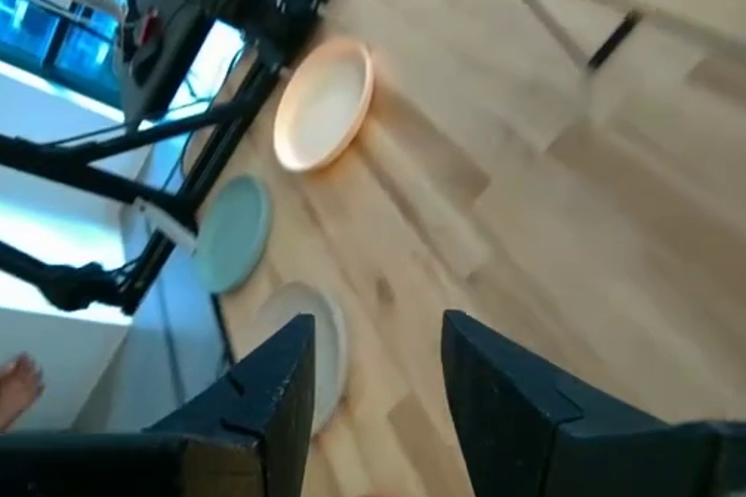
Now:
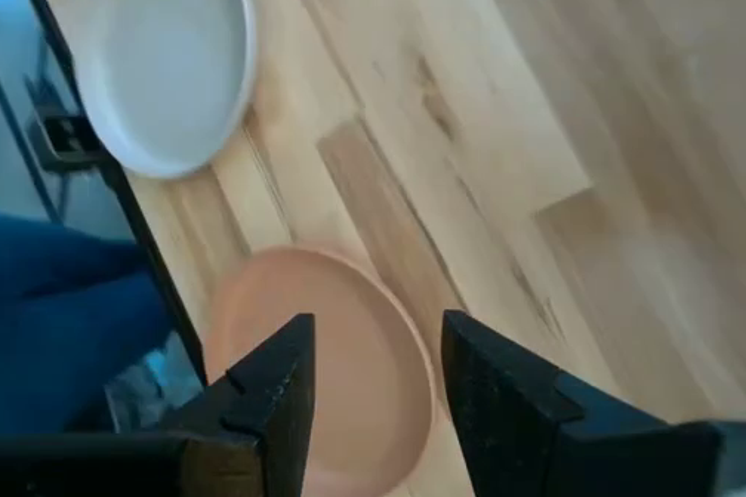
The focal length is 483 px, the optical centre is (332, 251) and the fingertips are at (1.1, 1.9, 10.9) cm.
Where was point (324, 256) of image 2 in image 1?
out of view
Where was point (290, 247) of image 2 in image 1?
[370, 494]
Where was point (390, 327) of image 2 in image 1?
out of view
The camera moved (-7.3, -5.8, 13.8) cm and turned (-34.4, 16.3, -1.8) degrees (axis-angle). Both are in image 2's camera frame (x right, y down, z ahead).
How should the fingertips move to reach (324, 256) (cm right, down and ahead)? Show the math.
Match in image 1: out of view, so can't triangulate
Estimated depth ≈ 32.3 cm
Right of the camera = (x − centre x) × depth ÷ focal length = (324 − 332) × 32.3 ÷ 483 = -0.5 cm
Down from the camera = (y − centre y) × depth ÷ focal length = (256 − 251) × 32.3 ÷ 483 = 0.3 cm
Offset = (right, down, depth) − fingertips = (-0.5, 0.3, 32.3) − (1.1, 1.9, 10.9) = (-1.6, -1.6, 21.4) cm
Between the fingers? no
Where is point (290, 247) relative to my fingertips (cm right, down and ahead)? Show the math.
Match in image 1: (370, 494)
Lens distortion: small
Without the rotation = (370, 494) rotated by (34.4, -16.3, 1.8) degrees = (227, 184)
Disparity in x = 227 − 290 = -63 px
Pixels from centre = 227 − 332 = -105 px
Depth = (focal length × move right − pixels from centre × move ahead) ÷ disparity = (483 × (-7.3) − (-105) × 13.8) ÷ (-63) = (-3525.9 − (-1449)) ÷ (-63) = -2076.9 ÷ (-63) = 33.0 cm
Right of the camera = (x − centre x) × depth ÷ focal length = (290 − 332) × 33.0 ÷ 483 = -2.9 cm
Down from the camera = (y − centre y) × depth ÷ focal length = (247 − 251) × 33.0 ÷ 483 = -0.3 cm
Offset = (right, down, depth) − fingertips = (-2.9, -0.3, 33.0) − (1.1, 1.9, 10.9) = (-4.0, -2.2, 22.1) cm
Between the fingers? no
